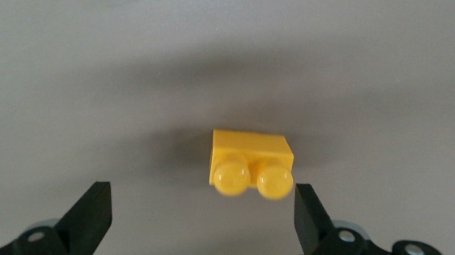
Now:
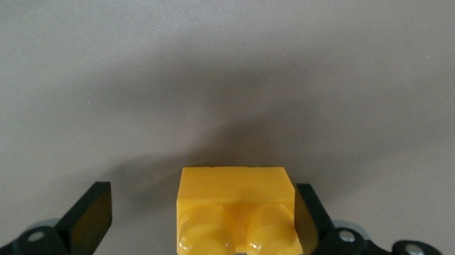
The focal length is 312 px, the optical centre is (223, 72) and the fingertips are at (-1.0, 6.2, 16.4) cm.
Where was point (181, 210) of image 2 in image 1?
[215, 154]
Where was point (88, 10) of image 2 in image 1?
[170, 11]
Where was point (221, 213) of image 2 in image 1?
[242, 158]
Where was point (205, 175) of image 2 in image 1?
[230, 134]
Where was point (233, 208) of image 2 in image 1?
[250, 156]
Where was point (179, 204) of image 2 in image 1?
[214, 149]
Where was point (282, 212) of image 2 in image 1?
[281, 162]
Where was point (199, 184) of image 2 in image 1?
[227, 139]
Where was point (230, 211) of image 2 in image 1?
[247, 158]
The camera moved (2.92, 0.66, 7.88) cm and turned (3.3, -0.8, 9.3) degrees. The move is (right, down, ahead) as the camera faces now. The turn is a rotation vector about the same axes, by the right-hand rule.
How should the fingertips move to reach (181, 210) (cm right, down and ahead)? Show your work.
In image 1: (215, 154)
Lens distortion: small
Without the rotation = (215, 154) rotated by (-3.3, 0.8, -9.3) degrees = (234, 173)
Disparity in x = 234 − 181 = 53 px
Pixels from centre = 234 − 223 = 11 px
Depth = (focal length × move right − pixels from centre × move ahead) ÷ disparity = (312 × 2.92 − 11 × 7.88) ÷ 53 = (911.04 − 86.68) ÷ 53 = 824.36 ÷ 53 = 15.6 cm
Right of the camera = (x − centre x) × depth ÷ focal length = (181 − 223) × 15.6 ÷ 312 = -2.1 cm
Down from the camera = (y − centre y) × depth ÷ focal length = (210 − 72) × 15.6 ÷ 312 = 6.9 cm
From the fingertips = (right, down, depth) − fingertips = (-2.1, 6.9, 15.6) − (-1.0, 6.2, 16.4) = (-1.1, 0.7, -0.8) cm
If I closed now, would that point be between the fingertips? yes
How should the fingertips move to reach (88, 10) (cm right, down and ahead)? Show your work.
In image 1: (170, 11)
Lens distortion: small
Without the rotation = (170, 11) rotated by (-3.3, 0.8, -9.3) degrees = (167, 38)
Disparity in x = 167 − 88 = 79 px
Pixels from centre = 167 − 223 = -56 px
Depth = (focal length × move right − pixels from centre × move ahead) ÷ disparity = (312 × 2.92 − (-56) × 7.88) ÷ 79 = (911.04 − (-441.28)) ÷ 79 = 1352.32 ÷ 79 = 17.1 cm
Right of the camera = (x − centre x) × depth ÷ focal length = (88 − 223) × 17.1 ÷ 312 = -7.4 cm
Down from the camera = (y − centre y) × depth ÷ focal length = (10 − 72) × 17.1 ÷ 312 = -3.4 cm
From the fingertips = (right, down, depth) − fingertips = (-7.4, -3.4, 17.1) − (-1.0, 6.2, 16.4) = (-6.4, -9.6, 0.7) cm
If I closed now, would that point be between the fingertips? no
